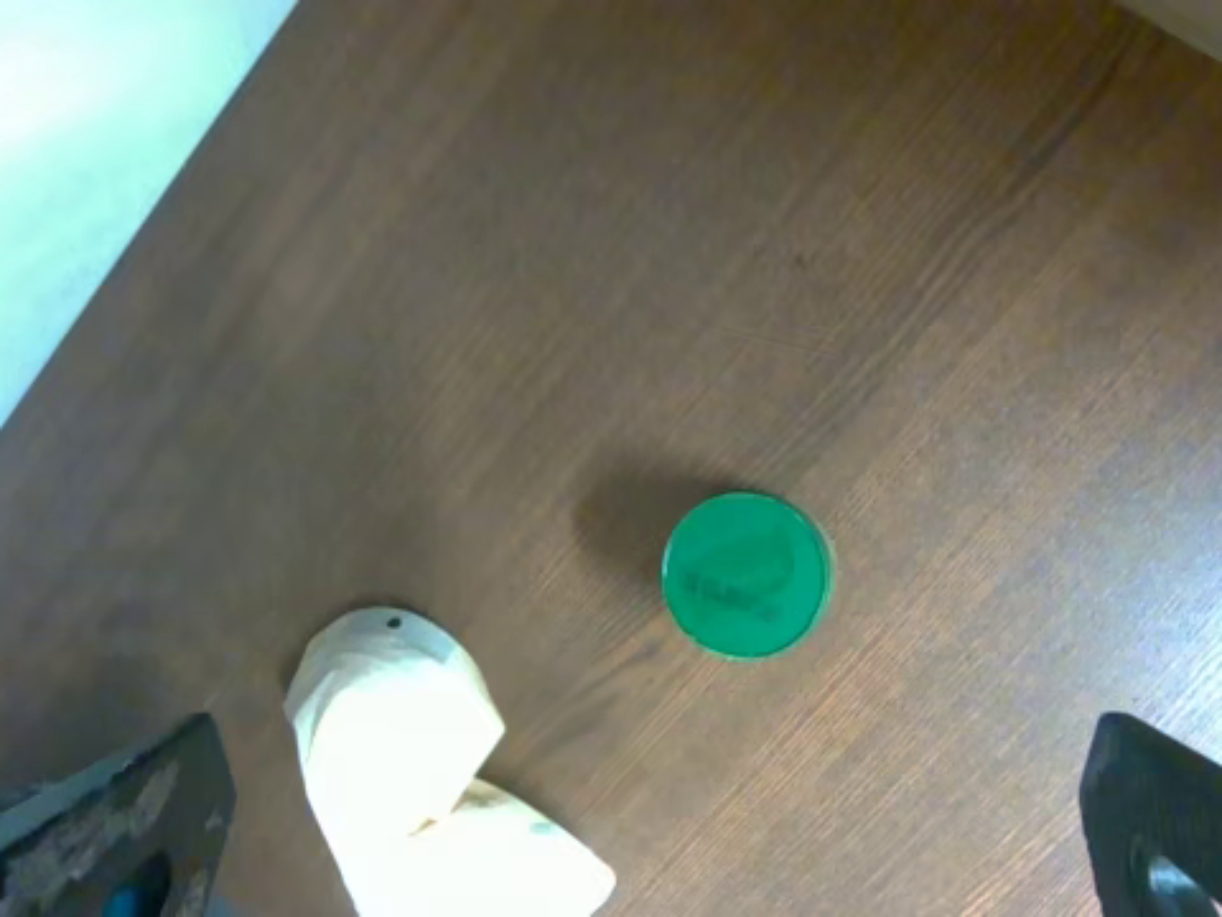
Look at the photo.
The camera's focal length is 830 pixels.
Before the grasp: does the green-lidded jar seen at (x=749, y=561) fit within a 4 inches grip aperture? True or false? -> true
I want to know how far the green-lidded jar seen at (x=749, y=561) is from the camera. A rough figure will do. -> It's 13 inches away.
